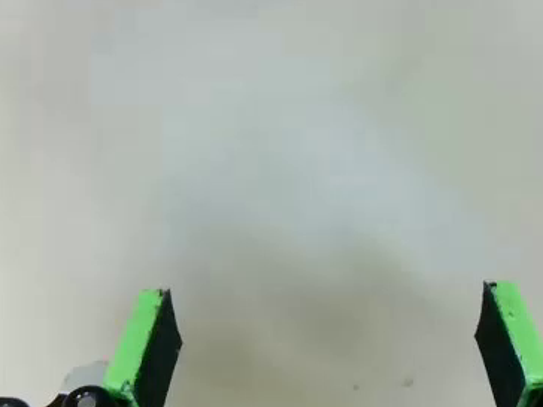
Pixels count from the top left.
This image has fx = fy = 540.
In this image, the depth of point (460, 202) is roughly 25.8cm.
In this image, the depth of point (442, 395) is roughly 25.5cm.
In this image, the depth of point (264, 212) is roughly 25.1cm.
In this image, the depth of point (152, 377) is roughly 11.3cm.
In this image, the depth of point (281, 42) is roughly 25.3cm.
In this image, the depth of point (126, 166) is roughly 24.6cm.
